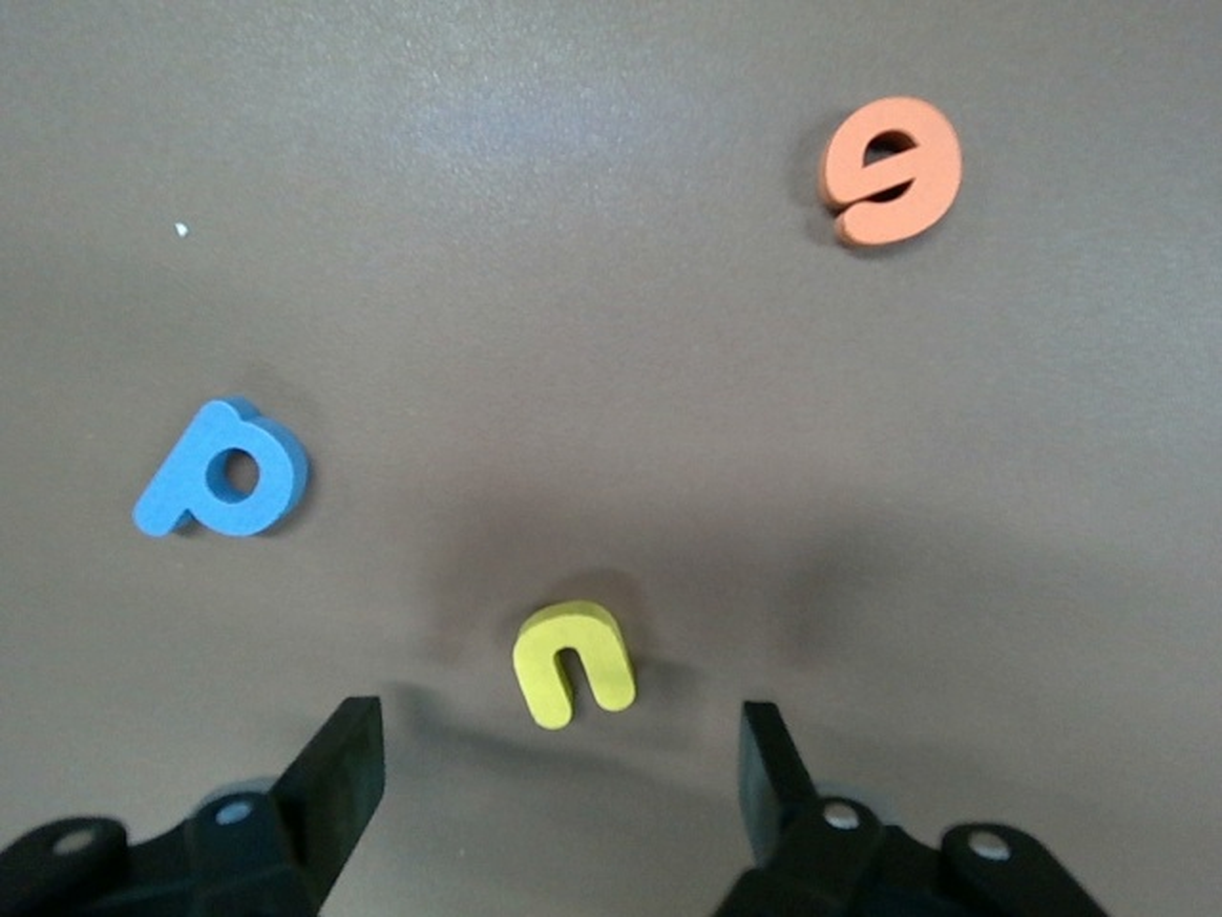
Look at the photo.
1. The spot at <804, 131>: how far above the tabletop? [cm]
0.0
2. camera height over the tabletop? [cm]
15.4
